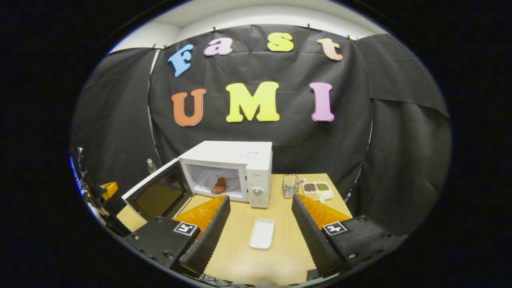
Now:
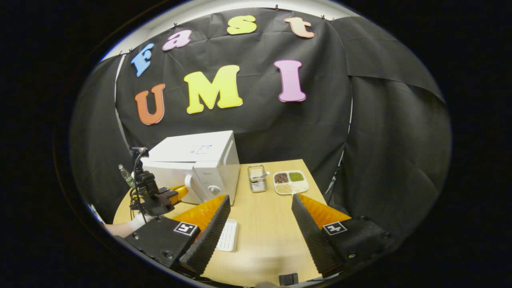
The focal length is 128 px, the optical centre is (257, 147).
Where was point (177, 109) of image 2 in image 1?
[216, 116]
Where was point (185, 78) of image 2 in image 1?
[227, 87]
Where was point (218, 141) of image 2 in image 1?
[262, 150]
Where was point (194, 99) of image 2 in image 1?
[234, 108]
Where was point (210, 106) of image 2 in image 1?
[249, 118]
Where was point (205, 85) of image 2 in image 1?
[246, 97]
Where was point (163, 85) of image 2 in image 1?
[204, 91]
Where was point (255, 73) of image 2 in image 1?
[292, 92]
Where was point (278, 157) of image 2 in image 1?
[304, 170]
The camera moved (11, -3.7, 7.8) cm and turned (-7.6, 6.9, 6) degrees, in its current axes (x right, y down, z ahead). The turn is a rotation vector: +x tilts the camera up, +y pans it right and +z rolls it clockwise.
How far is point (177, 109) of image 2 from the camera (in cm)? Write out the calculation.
Match in image 1: (216, 116)
Lens distortion: too large to triangulate
Depth: about 69.6 cm
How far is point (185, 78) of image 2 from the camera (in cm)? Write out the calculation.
Match in image 1: (227, 87)
Lens distortion: too large to triangulate
Depth: about 62.0 cm
